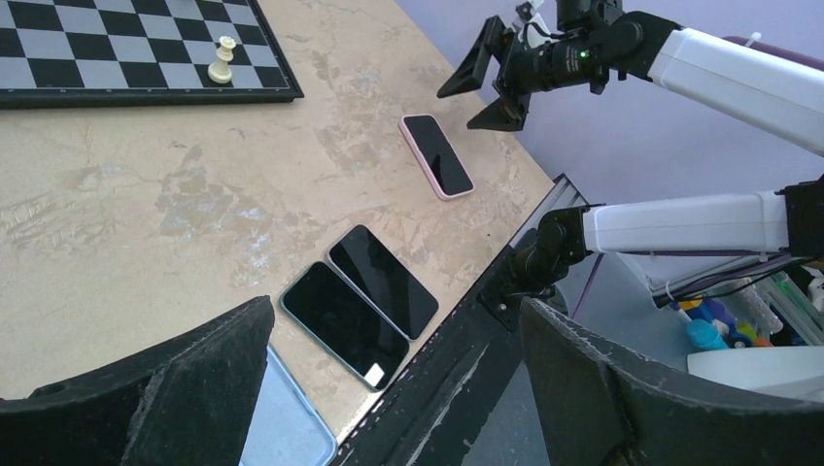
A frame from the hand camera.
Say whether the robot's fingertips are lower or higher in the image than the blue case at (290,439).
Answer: The robot's fingertips are higher in the image.
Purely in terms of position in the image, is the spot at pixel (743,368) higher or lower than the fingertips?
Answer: In the image, the spot at pixel (743,368) appears lower than the fingertips.
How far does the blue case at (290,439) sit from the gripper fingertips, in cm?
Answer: 28.8cm from the fingertips.
